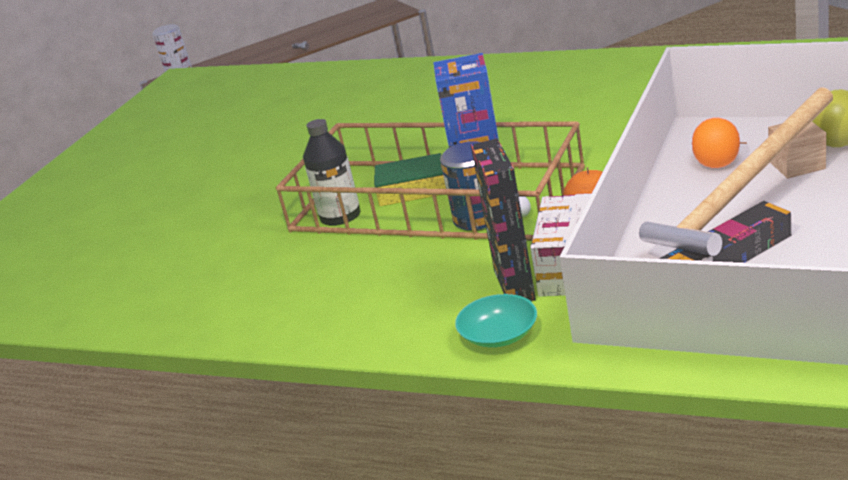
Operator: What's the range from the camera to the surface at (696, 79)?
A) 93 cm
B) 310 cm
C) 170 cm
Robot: C
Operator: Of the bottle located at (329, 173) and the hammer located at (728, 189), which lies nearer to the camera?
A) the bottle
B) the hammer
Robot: B
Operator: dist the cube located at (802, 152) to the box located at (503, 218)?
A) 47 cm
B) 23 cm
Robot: A
